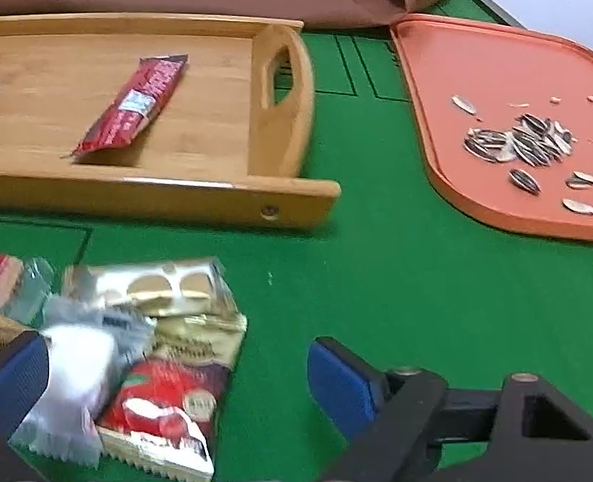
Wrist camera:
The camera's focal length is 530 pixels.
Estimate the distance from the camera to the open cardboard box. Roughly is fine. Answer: open cardboard box not visible
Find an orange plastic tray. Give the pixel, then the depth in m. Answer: [430, 90], 0.41 meters
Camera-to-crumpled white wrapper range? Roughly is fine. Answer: 0.17 meters
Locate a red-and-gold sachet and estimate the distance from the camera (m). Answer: [165, 411], 0.17 meters
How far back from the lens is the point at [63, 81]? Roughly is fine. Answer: 0.35 meters
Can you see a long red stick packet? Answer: yep
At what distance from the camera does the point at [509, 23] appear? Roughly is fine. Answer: 0.61 meters
